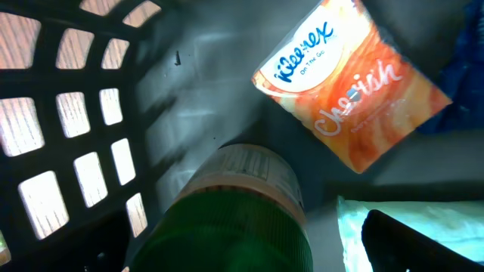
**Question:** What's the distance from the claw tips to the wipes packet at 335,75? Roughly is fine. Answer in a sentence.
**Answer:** Measured from the fingertips, the wipes packet at 335,75 is 3 inches away.

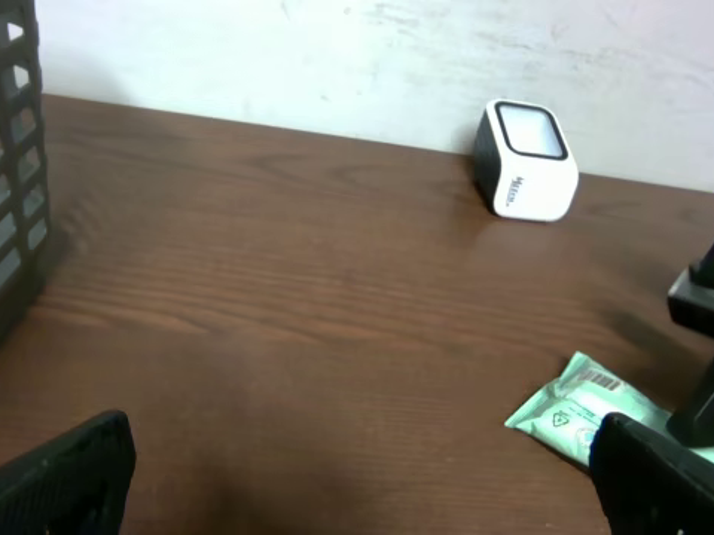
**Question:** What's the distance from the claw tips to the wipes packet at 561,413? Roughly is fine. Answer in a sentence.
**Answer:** Measured from the fingertips, the wipes packet at 561,413 is 10 inches away.

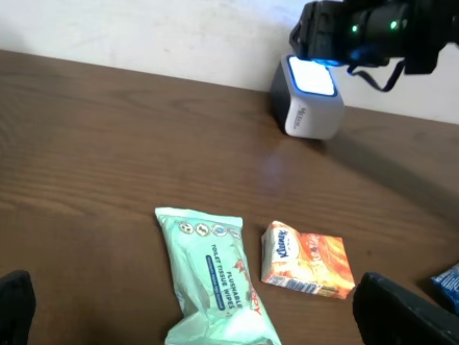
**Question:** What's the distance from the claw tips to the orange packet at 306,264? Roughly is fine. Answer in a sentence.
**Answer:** Measured from the fingertips, the orange packet at 306,264 is 9 inches away.

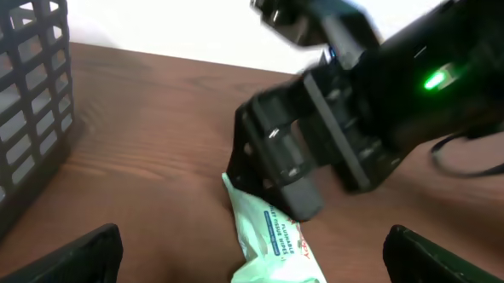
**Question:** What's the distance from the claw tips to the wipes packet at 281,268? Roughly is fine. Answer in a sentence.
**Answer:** Measured from the fingertips, the wipes packet at 281,268 is 6 inches away.

